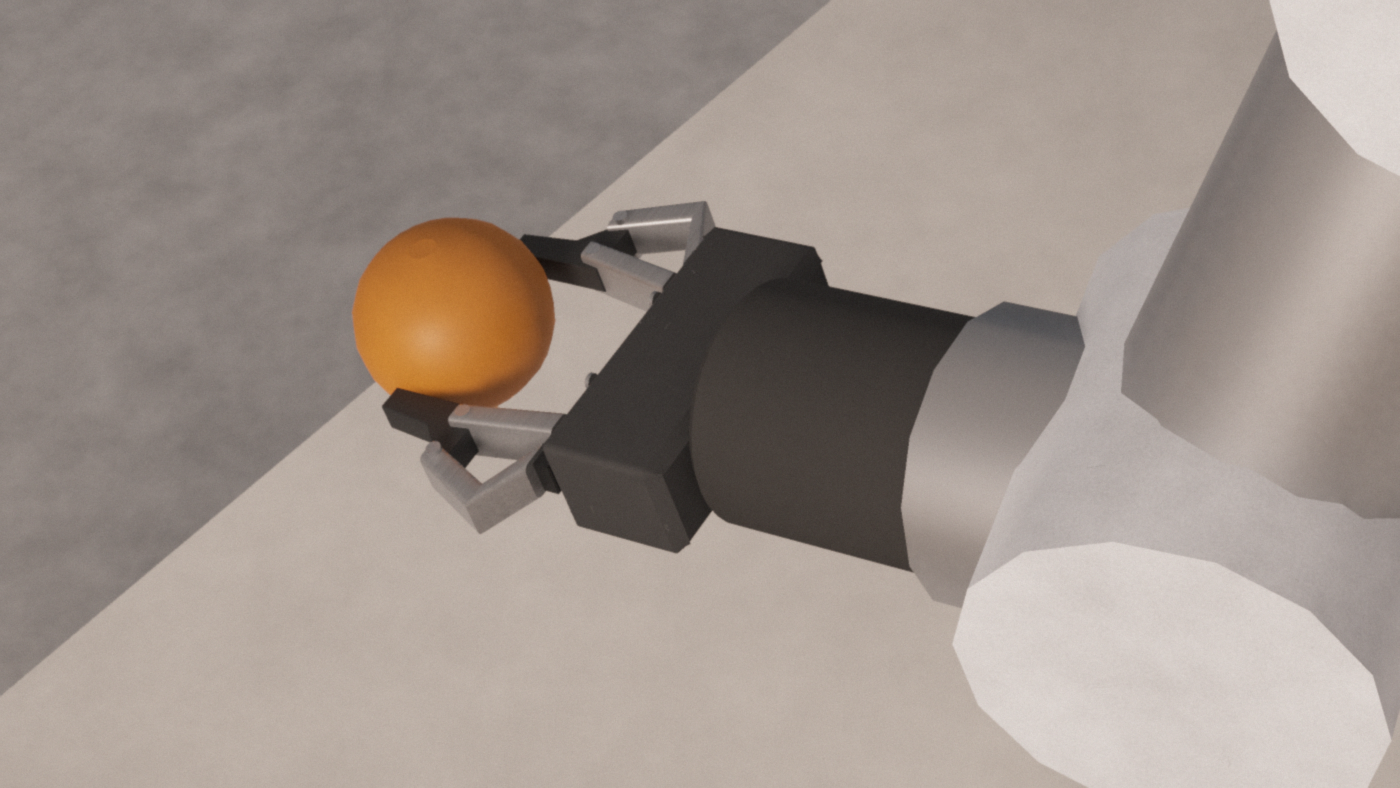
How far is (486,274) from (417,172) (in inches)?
73.94

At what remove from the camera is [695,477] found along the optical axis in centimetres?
80.6

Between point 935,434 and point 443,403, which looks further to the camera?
point 443,403

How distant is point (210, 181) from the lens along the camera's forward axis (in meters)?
2.744

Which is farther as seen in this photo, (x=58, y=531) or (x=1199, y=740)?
(x=58, y=531)

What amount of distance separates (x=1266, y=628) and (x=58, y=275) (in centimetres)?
213.4

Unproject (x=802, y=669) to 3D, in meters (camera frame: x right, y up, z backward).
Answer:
(0.039, -0.105, -1.135)

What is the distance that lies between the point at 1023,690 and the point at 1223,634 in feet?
0.208

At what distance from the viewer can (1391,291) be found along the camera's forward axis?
647mm

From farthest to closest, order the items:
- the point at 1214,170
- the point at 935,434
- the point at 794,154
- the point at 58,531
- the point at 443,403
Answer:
the point at 58,531, the point at 794,154, the point at 443,403, the point at 935,434, the point at 1214,170

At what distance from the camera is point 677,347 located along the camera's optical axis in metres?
0.822

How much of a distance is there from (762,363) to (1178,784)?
0.505ft

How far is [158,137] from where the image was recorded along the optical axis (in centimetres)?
279.7

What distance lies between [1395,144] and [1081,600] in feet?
0.451

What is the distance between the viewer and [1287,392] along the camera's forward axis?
671mm

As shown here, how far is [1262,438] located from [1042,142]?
64.8cm

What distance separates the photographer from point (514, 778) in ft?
3.669

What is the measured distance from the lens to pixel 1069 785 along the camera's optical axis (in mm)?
1083

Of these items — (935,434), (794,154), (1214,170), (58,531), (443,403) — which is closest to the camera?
(1214,170)

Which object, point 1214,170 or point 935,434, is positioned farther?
point 935,434

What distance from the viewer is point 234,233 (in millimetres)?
2691

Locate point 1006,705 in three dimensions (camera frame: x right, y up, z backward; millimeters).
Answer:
(76, -77, -738)

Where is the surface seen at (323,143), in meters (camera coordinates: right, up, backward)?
(-0.349, 0.233, -2.759)
